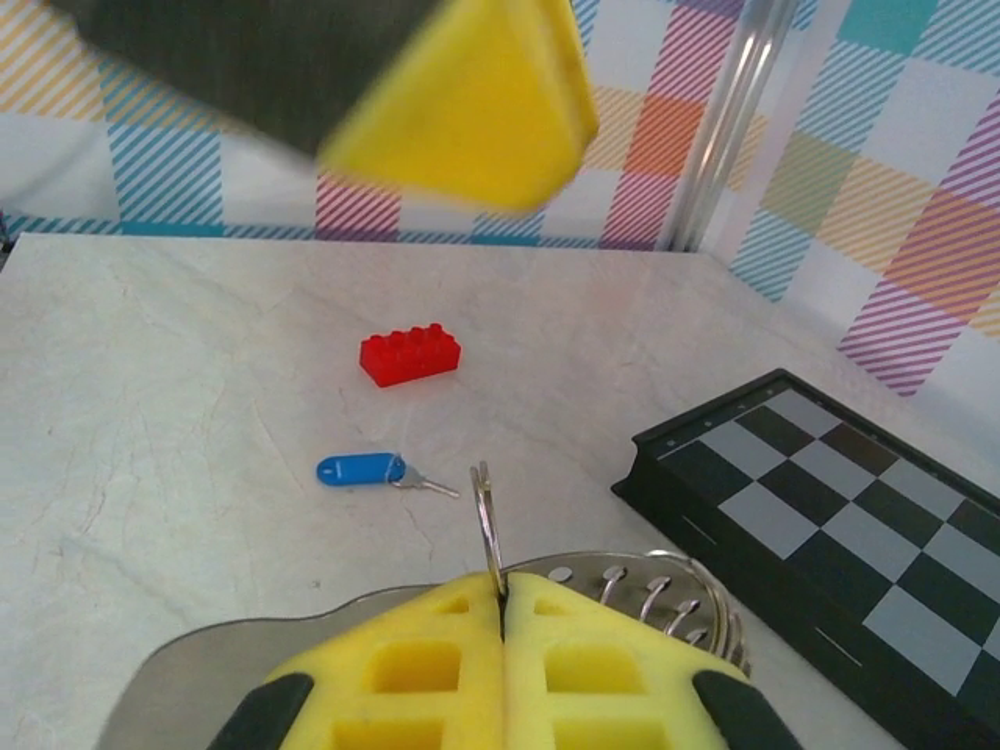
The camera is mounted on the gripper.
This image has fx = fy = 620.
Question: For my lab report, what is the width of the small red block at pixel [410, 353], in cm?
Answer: My estimate is 3.5 centimeters.

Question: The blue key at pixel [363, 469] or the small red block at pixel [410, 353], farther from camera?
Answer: The small red block lies farther out.

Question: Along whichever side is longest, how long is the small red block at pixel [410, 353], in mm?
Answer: I'd guess 71 millimeters.

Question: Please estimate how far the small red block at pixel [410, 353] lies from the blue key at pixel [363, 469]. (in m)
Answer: I get 0.106 meters.

